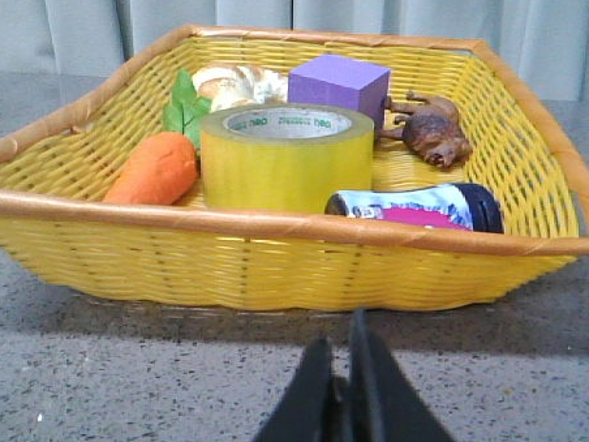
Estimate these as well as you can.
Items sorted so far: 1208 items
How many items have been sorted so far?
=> 1208 items
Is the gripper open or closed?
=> The gripper looks closed or nearly closed.
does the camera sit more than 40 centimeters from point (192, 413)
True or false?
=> false
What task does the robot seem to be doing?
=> Picking or placing basket items
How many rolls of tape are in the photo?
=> One roll
